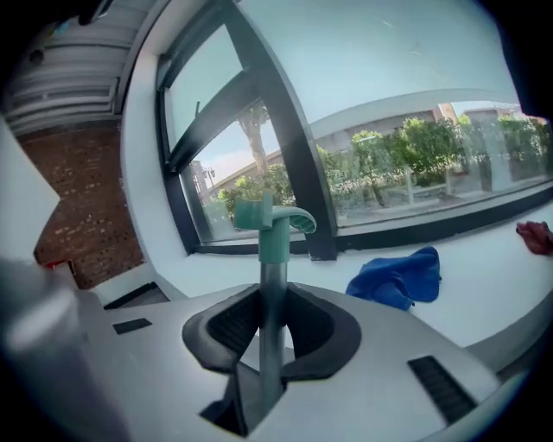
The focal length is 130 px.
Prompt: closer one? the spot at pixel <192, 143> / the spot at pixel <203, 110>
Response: spot at pixel <203, 110>

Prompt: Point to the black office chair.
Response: Not in view.

